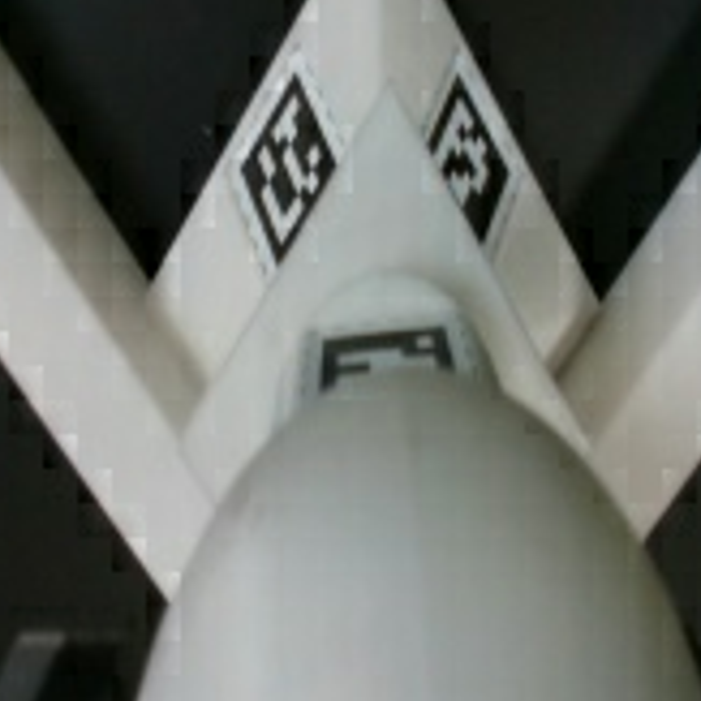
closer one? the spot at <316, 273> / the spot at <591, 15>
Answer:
Between the spot at <316, 273> and the spot at <591, 15>, the lens is nearest to the spot at <316, 273>.
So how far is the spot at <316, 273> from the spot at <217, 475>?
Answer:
The distance of the spot at <316, 273> from the spot at <217, 475> is about 0.029 m.
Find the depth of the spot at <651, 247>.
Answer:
The camera sees the spot at <651, 247> at a depth of 0.174 m.
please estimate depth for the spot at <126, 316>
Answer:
The range from the camera to the spot at <126, 316> is 0.170 m.
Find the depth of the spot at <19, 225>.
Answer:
Relative to the camera, the spot at <19, 225> sits at a depth of 0.154 m.
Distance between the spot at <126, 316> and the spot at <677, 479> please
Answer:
The actual distance between the spot at <126, 316> and the spot at <677, 479> is close to 0.136 m.
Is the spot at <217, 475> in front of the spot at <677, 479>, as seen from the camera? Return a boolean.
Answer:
True
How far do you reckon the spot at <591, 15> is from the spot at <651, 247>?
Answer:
Taking depth into account, the spot at <591, 15> and the spot at <651, 247> are 0.037 m apart.
